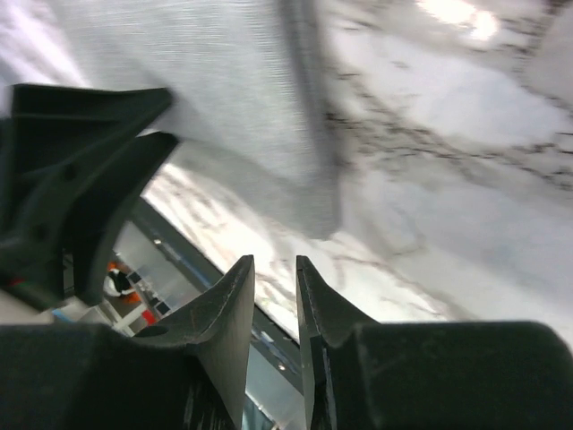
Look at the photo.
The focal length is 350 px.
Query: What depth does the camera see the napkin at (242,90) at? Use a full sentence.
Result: Seen from the camera, the napkin at (242,90) lies at a depth of 0.165 metres.
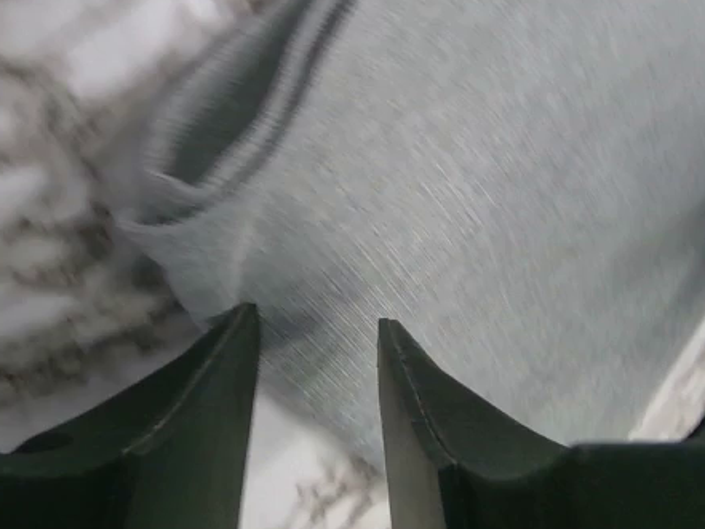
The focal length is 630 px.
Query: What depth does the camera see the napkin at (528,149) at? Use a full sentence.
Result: Seen from the camera, the napkin at (528,149) lies at a depth of 0.201 metres.
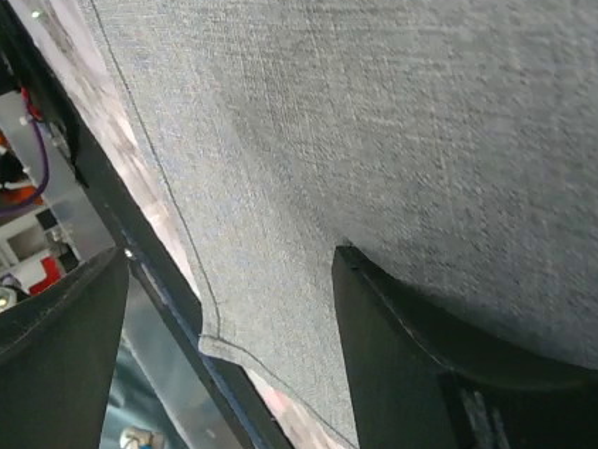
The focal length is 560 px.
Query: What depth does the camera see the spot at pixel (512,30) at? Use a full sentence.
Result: Seen from the camera, the spot at pixel (512,30) lies at a depth of 0.076 metres.
